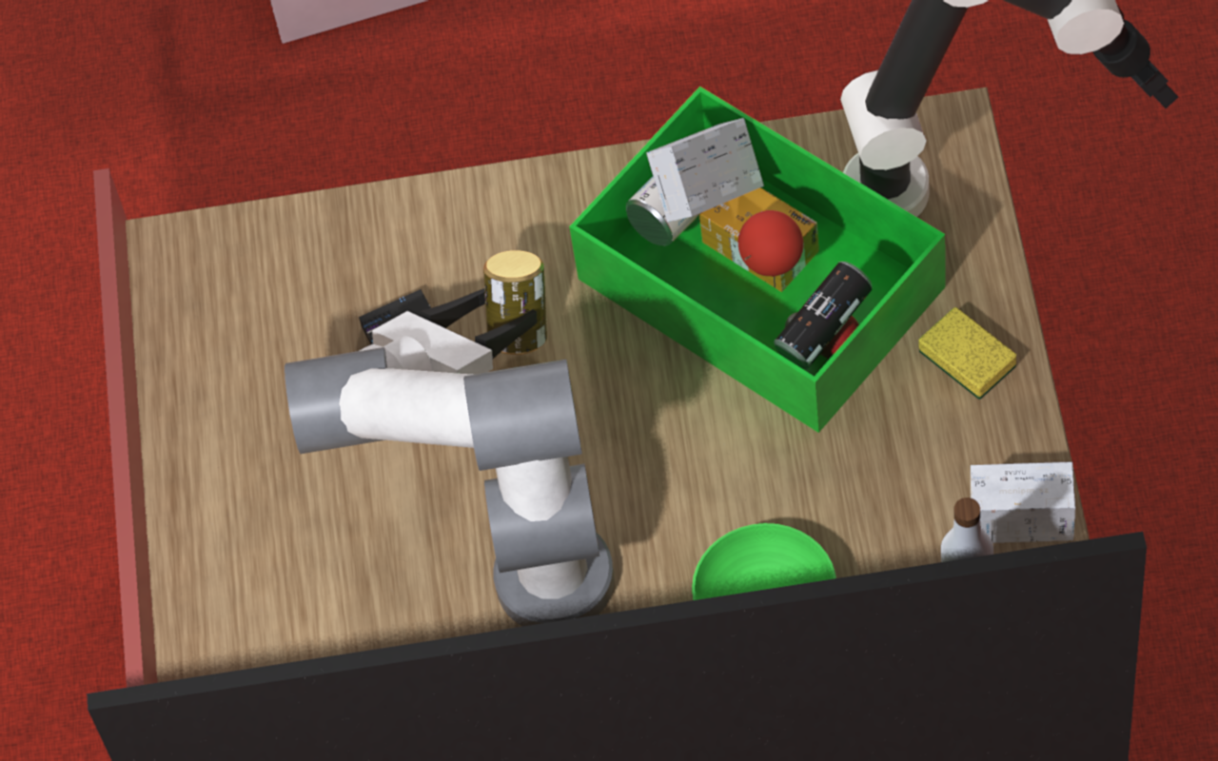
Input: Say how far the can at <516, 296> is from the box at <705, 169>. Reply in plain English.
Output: It's about 0.28m.
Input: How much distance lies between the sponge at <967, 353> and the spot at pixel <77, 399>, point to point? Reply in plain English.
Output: Around 1.49m.
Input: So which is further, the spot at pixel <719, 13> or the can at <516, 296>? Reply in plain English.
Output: The spot at pixel <719, 13> is the more distant one.
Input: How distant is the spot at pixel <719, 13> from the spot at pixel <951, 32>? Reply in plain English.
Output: Estimated: 1.31m.
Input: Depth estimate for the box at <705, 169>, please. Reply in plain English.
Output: Its depth is about 4.41m.
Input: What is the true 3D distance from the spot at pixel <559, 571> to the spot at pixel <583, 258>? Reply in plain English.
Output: Roughly 0.46m.
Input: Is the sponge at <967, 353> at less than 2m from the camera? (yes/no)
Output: no
